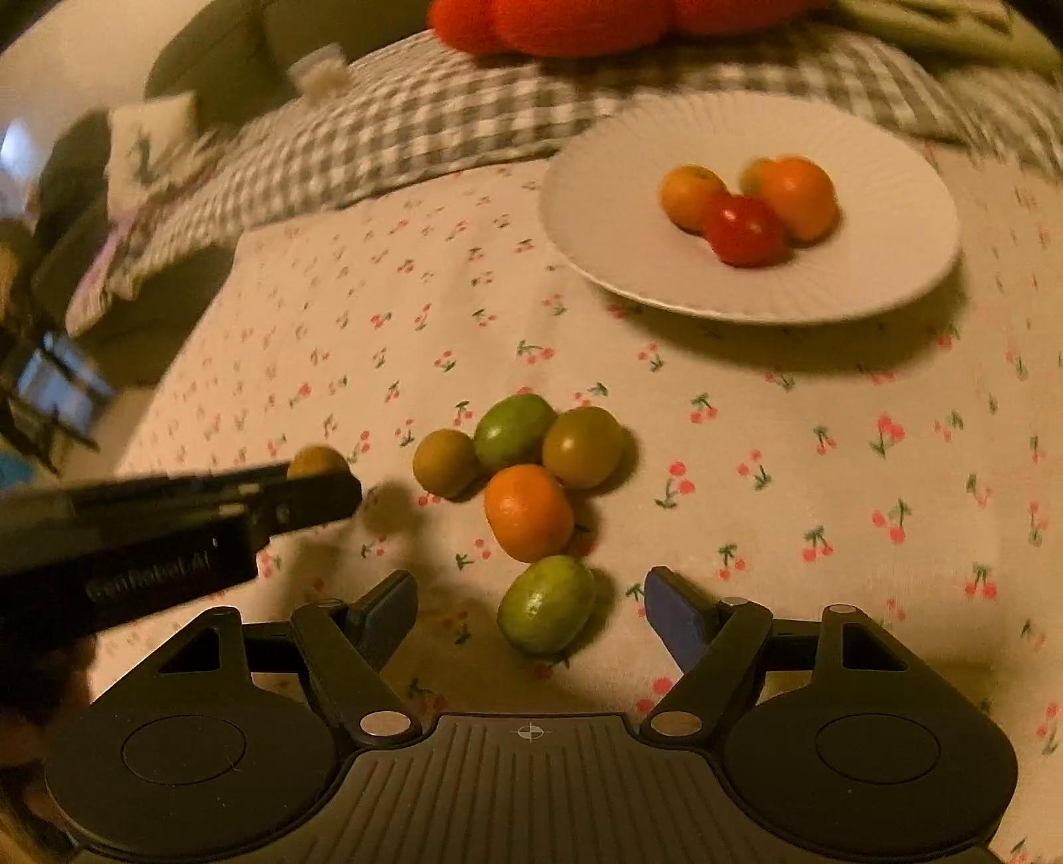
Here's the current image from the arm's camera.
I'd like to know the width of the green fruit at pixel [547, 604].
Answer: 2.6 cm
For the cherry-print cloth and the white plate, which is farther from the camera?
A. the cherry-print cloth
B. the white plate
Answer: B
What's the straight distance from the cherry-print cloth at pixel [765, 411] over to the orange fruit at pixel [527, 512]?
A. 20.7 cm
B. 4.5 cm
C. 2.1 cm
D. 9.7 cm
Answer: D
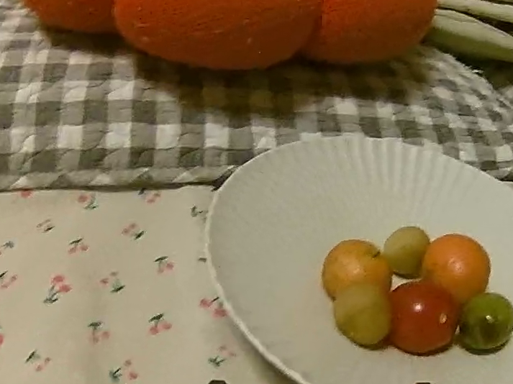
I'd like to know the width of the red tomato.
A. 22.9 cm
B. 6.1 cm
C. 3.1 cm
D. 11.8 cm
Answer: C
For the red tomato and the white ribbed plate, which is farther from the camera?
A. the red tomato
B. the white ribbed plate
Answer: B
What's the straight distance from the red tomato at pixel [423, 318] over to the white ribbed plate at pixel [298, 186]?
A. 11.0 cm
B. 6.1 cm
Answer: A
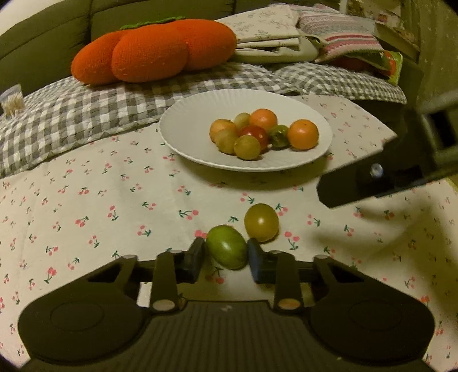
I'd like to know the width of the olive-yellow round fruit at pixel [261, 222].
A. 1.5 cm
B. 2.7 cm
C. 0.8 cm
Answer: B
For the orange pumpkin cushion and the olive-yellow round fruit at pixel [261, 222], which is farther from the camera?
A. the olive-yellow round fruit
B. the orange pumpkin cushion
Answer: B
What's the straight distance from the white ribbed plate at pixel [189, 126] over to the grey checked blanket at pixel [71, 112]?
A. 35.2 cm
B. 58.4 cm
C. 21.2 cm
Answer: C
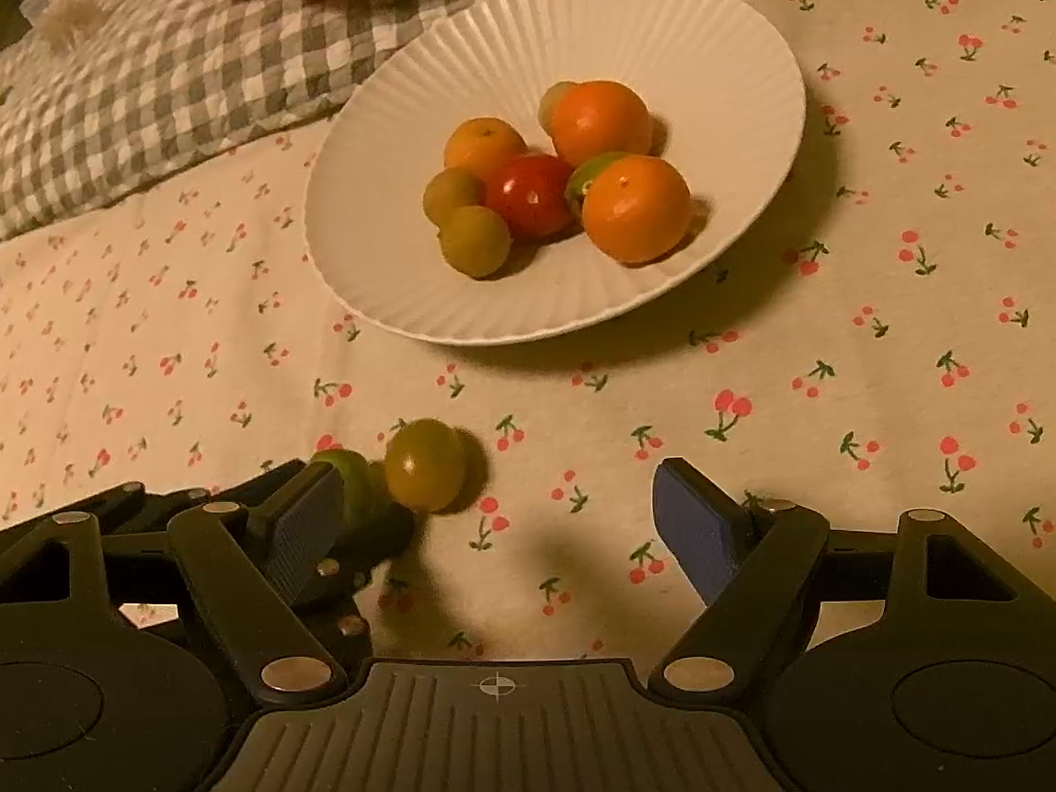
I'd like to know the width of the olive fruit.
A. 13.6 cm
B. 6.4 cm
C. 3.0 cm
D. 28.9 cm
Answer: C
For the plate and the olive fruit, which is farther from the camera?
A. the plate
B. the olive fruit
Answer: A
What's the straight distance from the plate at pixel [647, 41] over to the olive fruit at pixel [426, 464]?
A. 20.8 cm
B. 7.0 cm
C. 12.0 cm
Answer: A
